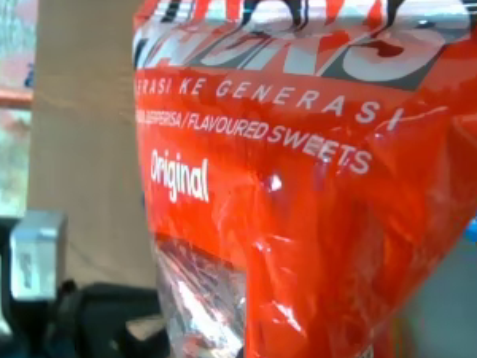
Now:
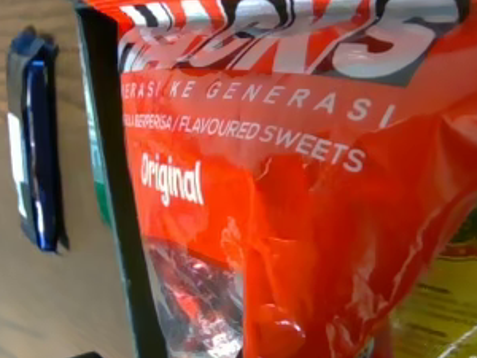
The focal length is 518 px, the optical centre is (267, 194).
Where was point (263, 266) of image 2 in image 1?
moved
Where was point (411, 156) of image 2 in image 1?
moved
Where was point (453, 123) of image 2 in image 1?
moved
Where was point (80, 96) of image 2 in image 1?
hidden
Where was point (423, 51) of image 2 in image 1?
moved
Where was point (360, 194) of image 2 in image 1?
moved
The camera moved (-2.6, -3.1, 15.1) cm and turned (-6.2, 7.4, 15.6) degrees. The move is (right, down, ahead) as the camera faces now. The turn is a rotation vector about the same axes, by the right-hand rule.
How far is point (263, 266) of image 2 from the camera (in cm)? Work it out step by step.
In image 1: it moved, so can't triangulate
Depth ~ 7.4 cm
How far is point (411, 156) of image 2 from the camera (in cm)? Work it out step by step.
In image 1: it moved, so can't triangulate
Depth ~ 7.0 cm
